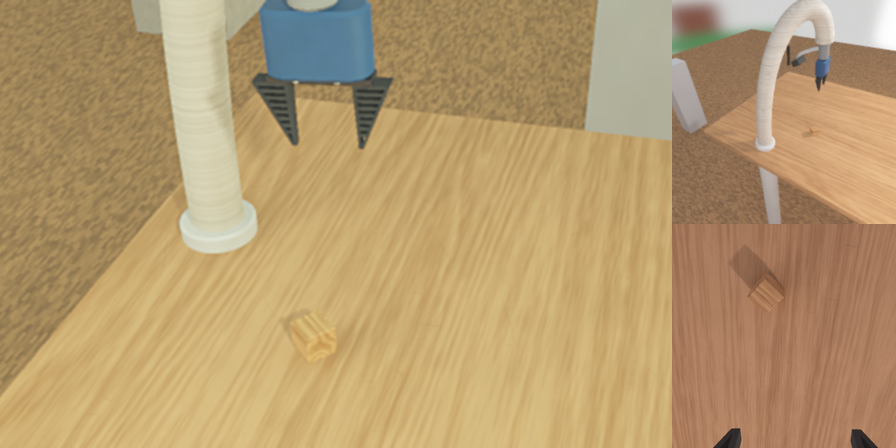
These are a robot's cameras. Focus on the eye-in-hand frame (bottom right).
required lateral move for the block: left
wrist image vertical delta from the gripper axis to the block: up: 10mm
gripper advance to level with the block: 207mm
